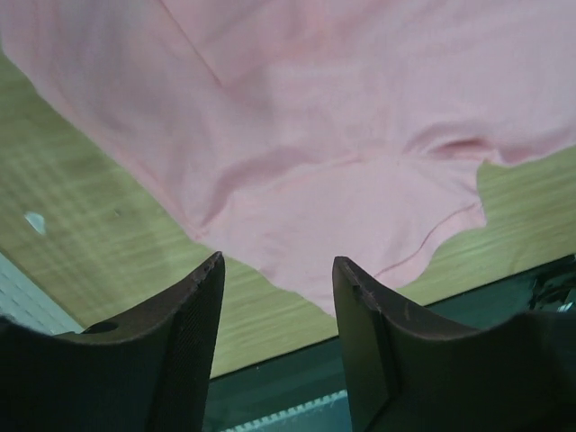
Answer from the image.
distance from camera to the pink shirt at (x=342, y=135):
23 cm
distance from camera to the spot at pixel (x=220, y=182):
23 cm
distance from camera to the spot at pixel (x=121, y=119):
19 cm
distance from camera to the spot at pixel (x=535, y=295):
41 cm
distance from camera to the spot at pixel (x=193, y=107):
20 cm
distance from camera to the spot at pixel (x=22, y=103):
17 cm
